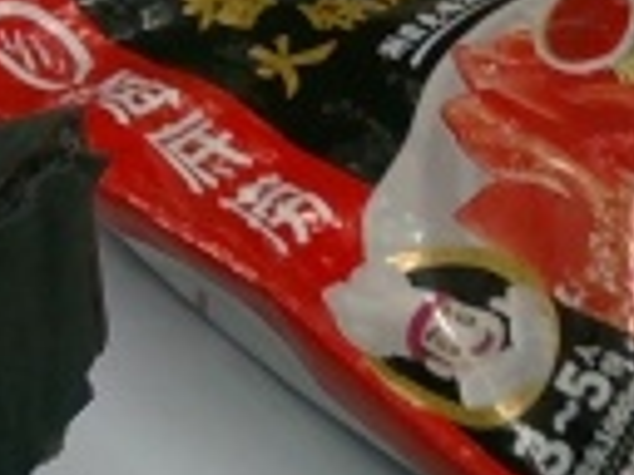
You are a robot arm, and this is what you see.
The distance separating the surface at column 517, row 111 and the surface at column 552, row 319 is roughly 4.9 cm.
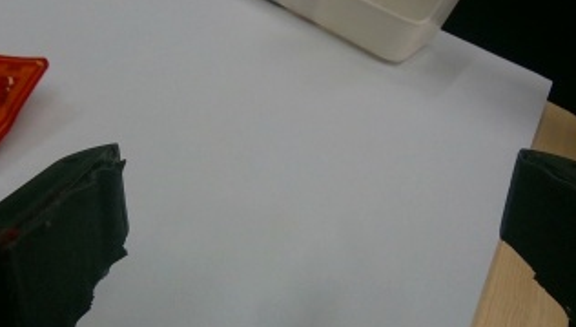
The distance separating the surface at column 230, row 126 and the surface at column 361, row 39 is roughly 21.2 cm.
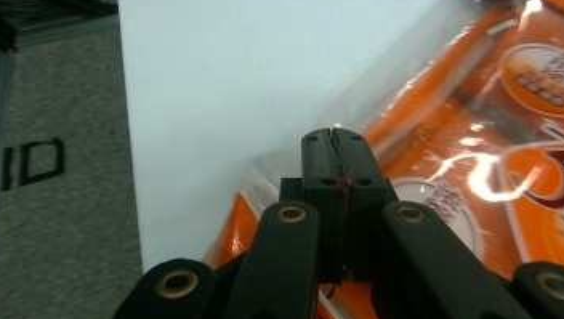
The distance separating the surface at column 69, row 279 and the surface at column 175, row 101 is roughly 78.9 cm.
